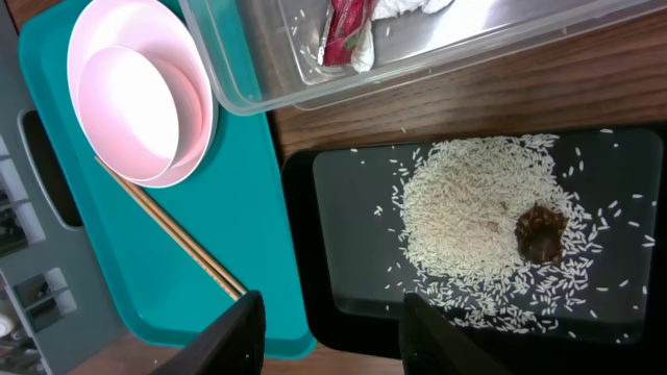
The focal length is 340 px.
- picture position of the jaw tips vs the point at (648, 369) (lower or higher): higher
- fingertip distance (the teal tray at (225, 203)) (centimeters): 28.2
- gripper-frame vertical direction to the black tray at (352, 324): down
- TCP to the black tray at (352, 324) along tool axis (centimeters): 17.4
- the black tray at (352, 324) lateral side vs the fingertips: right
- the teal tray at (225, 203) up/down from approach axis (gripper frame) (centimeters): down 9.2
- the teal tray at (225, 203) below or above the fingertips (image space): above
